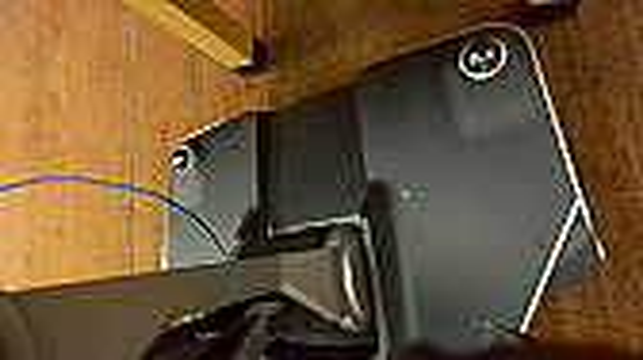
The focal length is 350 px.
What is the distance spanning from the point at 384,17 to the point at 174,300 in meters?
0.786

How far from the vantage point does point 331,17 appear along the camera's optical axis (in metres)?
0.871

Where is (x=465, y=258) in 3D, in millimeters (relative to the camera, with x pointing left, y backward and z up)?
(-163, -392, -89)

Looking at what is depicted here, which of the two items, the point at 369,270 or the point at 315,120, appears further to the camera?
the point at 315,120

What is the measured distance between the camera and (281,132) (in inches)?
24.64

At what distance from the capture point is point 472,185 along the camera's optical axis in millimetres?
407

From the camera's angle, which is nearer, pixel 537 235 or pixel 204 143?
pixel 537 235

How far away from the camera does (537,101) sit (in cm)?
39.5

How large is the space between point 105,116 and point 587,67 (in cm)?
145.4

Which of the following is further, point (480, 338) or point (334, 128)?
point (334, 128)

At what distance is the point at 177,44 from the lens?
1135mm

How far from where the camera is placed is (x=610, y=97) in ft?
1.920

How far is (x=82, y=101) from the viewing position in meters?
1.388

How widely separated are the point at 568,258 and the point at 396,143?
0.745 ft

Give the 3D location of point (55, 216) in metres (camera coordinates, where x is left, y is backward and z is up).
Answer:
(1.048, -1.365, -0.144)

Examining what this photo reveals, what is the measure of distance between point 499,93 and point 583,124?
0.306 meters

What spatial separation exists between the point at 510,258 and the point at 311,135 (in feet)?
1.123

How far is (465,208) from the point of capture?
405mm

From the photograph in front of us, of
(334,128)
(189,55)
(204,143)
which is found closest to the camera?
(334,128)

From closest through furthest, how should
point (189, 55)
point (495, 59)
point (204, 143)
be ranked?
1. point (495, 59)
2. point (204, 143)
3. point (189, 55)

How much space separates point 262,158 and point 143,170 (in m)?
0.743

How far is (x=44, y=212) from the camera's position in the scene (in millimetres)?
1409

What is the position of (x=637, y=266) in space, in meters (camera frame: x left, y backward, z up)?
(-0.509, -0.554, -0.139)
